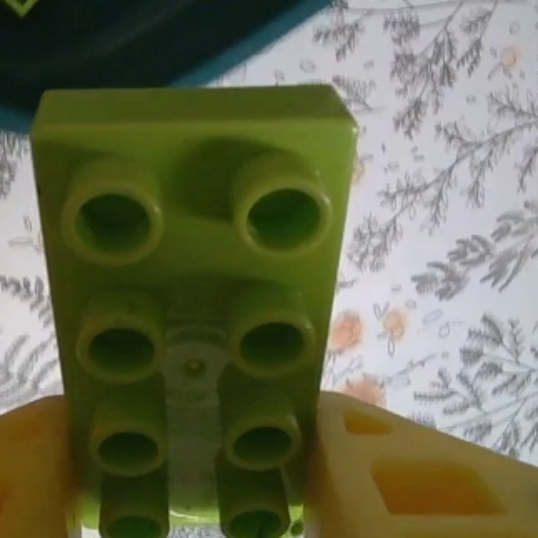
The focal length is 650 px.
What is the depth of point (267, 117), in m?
0.063
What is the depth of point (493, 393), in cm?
32.1
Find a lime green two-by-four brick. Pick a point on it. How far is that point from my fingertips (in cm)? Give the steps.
Where the fingertips would meet: at (191, 426), depth ≈ 9.4 cm
Lime green two-by-four brick: at (199, 272), depth ≈ 7.1 cm
Ahead = object depth - fingertip depth = 7.1 - 9.4 = -2.3 cm
Right of the fingertips ≈ 0.0 cm
Down from the fingertips ≈ -2.5 cm
Distance = √(ahead² + right² + down²) = √((-2.3)² + 0.0² + (-2.5)²) = 3.4 cm
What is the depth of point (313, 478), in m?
0.077
